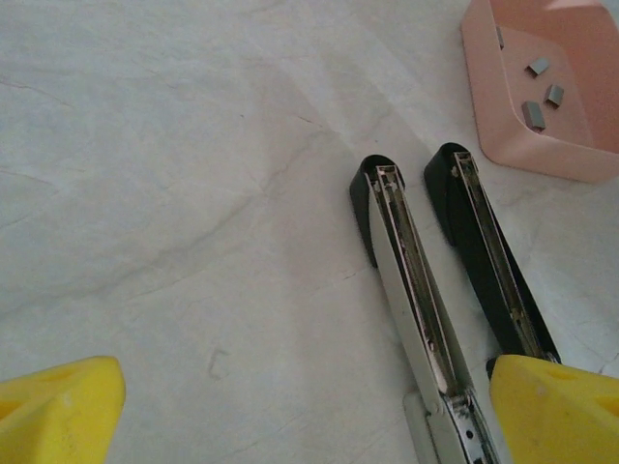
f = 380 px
Query: To get the tool pointing straight at the pink tray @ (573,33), which way do I go and by how much (m)? Reply in plain English.
Result: 0.255 m right and 0.086 m up, then it's aligned.
Query: How far forward of the tool tip is the pink tray, along the tool axis (m)? Reply in plain English.
Result: 0.334 m from the fingertips.
